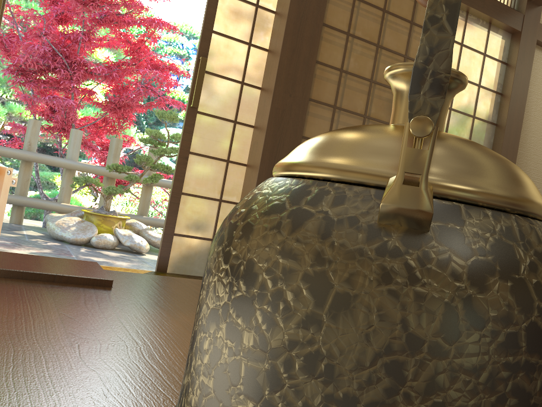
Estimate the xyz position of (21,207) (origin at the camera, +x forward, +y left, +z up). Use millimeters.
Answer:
(5121, 2411, -39)

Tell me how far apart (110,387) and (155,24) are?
592 centimetres

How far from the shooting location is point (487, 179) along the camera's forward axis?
19 cm

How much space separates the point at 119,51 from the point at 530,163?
273 inches

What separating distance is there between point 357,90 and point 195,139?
1.17 meters

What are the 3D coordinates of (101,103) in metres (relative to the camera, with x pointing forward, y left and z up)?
(5.96, 1.91, 1.13)

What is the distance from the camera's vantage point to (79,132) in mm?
5327

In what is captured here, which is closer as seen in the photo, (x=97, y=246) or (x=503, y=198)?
(x=503, y=198)

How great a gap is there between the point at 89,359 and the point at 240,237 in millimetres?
248

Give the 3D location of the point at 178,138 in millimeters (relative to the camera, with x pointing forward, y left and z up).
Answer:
(5018, 882, 623)

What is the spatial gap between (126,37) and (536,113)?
4490 millimetres

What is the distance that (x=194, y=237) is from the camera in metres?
3.23

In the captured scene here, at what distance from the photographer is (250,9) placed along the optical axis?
3.29 m

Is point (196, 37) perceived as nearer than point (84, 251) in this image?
No

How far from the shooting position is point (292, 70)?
3.22 metres

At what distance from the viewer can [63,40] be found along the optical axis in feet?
18.5

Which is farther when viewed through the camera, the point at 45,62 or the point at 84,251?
the point at 45,62

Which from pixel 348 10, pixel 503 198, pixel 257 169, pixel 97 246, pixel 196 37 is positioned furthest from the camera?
pixel 196 37

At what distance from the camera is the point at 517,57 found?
4.12m

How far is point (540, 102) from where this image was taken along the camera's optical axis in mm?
4390

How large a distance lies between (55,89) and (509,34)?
4.43 m

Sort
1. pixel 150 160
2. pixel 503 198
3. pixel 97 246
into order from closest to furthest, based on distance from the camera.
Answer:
1. pixel 503 198
2. pixel 97 246
3. pixel 150 160

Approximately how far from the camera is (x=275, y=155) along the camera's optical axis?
322 centimetres
